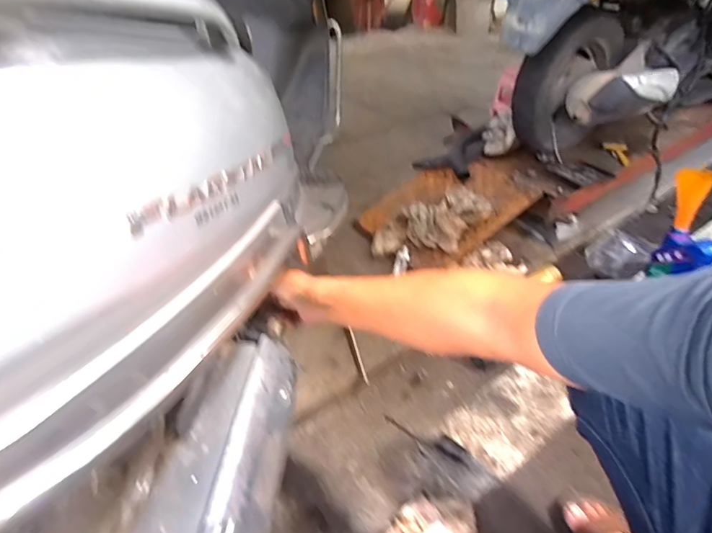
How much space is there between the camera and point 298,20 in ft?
3.771

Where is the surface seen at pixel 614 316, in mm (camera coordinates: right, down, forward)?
(173, 33, 282)

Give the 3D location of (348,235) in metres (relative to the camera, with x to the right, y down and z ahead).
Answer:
(-0.021, -0.091, 1.275)

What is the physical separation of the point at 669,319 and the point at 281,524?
2.257 ft

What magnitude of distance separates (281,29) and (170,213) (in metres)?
1.039

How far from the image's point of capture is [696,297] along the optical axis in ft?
0.780

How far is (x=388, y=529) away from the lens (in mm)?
705

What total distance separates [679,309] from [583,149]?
122.4 cm

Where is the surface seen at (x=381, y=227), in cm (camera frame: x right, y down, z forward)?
(7.4, -11.0, 119.8)

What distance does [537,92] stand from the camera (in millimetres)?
1134

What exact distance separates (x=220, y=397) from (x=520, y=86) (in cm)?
105.7

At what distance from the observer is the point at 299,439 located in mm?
835

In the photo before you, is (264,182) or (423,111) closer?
(264,182)

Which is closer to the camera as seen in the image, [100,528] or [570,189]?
[100,528]

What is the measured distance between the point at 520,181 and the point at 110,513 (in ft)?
3.752

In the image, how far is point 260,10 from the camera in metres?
1.108

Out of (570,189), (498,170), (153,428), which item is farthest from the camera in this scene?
(498,170)

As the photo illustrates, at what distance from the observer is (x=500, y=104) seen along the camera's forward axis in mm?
1868

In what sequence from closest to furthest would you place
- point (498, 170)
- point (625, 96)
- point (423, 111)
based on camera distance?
1. point (625, 96)
2. point (498, 170)
3. point (423, 111)

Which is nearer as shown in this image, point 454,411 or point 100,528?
point 100,528

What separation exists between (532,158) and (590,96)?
283mm

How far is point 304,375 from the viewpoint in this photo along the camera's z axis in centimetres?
90.8

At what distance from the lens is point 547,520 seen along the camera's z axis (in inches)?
27.62
